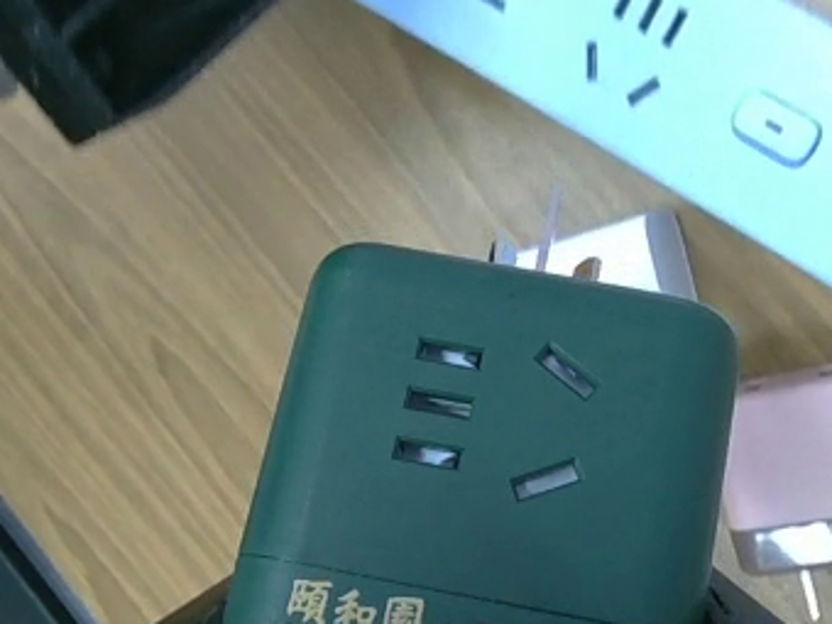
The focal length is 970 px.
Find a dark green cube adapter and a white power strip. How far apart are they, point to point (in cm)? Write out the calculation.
Dark green cube adapter: at (480, 534), depth ≈ 11.1 cm
White power strip: at (828, 150), depth ≈ 19.8 cm
Offset in the image plane ≈ 10.0 cm
Depth offset = 19.8 - 11.1 = 8.7 cm
Distance = √(offset in the image plane² + depth offset²) = √(10.0² + 8.7²) = 13.3 cm
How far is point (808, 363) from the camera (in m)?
0.239
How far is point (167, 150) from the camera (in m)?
0.297
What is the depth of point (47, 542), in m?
0.373
